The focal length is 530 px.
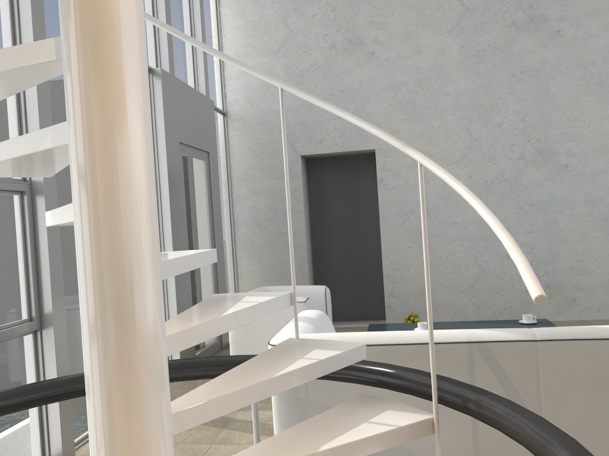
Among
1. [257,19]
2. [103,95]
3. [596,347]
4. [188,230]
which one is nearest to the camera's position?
[103,95]

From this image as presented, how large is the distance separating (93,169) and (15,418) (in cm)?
217

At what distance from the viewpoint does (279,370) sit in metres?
1.77

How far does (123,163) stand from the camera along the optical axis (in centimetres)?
124

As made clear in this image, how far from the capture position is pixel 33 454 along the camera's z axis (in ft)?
9.46

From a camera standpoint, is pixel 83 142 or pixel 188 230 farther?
pixel 188 230

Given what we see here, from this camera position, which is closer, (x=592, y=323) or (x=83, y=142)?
(x=83, y=142)

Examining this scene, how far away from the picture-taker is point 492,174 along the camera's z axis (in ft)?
19.7

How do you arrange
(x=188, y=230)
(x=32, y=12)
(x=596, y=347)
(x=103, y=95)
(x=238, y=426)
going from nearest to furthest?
(x=103, y=95)
(x=596, y=347)
(x=32, y=12)
(x=238, y=426)
(x=188, y=230)

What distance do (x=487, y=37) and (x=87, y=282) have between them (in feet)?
19.2

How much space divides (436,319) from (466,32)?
131 inches

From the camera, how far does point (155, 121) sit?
455 centimetres

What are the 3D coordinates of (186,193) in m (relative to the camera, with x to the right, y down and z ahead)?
(-1.12, -0.32, 5.01)

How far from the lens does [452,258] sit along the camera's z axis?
6103 mm

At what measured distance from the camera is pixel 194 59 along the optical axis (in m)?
5.62

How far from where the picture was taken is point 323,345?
82.1 inches

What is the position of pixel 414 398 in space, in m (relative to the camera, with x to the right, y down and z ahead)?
(0.53, 0.82, 2.53)

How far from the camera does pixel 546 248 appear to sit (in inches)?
233

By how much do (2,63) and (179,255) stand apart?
0.81 metres

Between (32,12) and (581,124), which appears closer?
(32,12)

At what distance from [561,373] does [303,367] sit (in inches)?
52.9

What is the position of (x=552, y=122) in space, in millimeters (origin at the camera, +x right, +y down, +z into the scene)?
(2770, -1184, 5883)

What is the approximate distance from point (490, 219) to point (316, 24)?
547 cm
